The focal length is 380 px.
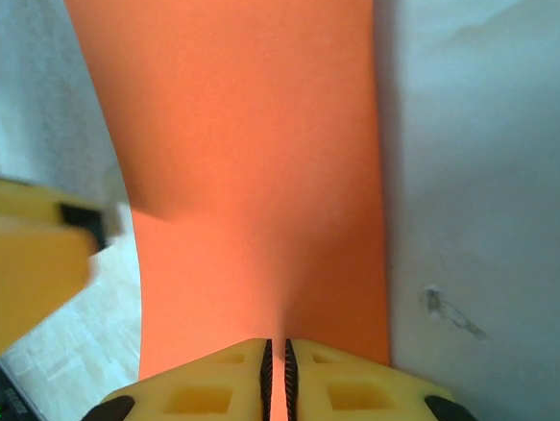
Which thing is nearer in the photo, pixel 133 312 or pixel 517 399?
pixel 517 399

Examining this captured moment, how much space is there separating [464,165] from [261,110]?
43mm

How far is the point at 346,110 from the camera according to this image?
7.0cm

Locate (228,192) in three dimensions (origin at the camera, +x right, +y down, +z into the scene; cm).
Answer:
(-1.3, -0.4, 9.6)

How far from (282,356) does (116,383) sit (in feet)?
0.398

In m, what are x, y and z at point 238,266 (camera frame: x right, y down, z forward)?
(-0.011, 0.015, 0.099)

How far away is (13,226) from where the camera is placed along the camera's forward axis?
89 mm

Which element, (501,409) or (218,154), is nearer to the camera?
(501,409)

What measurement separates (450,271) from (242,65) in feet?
0.194

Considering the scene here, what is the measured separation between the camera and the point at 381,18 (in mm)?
62

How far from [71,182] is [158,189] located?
68 millimetres

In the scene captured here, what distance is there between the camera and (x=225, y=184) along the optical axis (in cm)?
9.6

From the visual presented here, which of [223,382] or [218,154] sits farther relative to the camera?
[218,154]

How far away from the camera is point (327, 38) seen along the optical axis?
0.226 ft

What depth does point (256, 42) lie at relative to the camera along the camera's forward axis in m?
0.079

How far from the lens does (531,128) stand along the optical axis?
5.3 cm

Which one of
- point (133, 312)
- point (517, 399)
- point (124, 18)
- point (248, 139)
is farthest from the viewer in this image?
point (133, 312)

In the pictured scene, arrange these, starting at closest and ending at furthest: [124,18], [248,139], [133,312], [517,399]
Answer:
1. [517,399]
2. [248,139]
3. [124,18]
4. [133,312]

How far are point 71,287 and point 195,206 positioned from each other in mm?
38

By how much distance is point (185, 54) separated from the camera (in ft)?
0.308

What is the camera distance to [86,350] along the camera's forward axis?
0.195 m

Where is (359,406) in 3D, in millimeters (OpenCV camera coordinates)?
(15, 37, 71)
